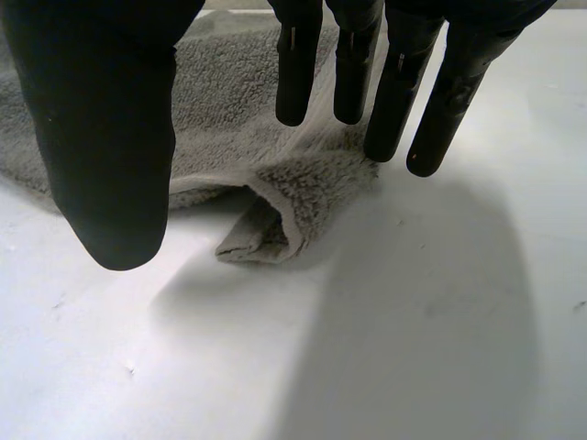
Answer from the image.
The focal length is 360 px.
distance from the surface at [168, 371] to the surface at [227, 289], in mm? Answer in a sentence.
The distance is about 33mm.
Which is nearest the camera out of the surface at [227, 289] and the surface at [125, 383]? Tell me briefly.
Should be the surface at [125, 383].
What's the as-the-crow-flies distance from the surface at [192, 295] to the surface at [125, 383], in mm? Tell me briefly.
Around 33mm, point to point.
Pick the farther one: the surface at [192, 295] or the surface at [177, 415]. Answer in a sentence.
The farther one is the surface at [192, 295].
